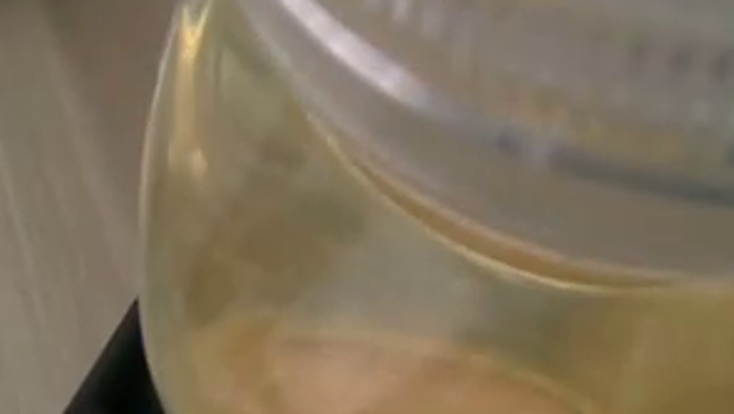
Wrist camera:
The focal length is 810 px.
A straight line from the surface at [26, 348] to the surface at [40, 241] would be 6.1 centimetres long.
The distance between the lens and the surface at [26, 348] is 40.9 centimetres.
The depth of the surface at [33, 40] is 49.4 centimetres.
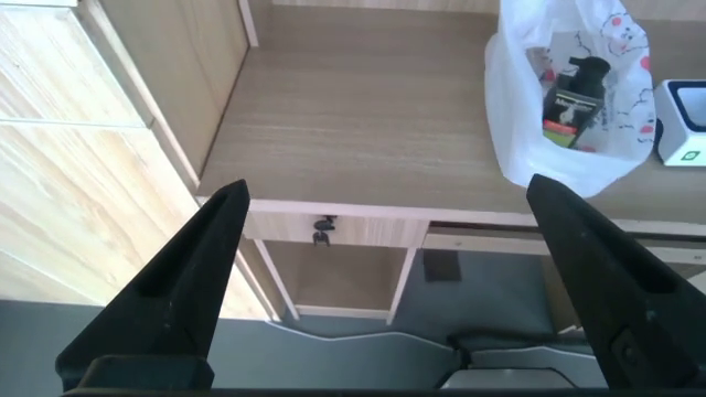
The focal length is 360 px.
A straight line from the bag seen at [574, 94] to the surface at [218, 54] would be 49.0 centimetres long.
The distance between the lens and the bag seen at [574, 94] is 45.9 centimetres.
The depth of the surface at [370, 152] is 52.8 centimetres.
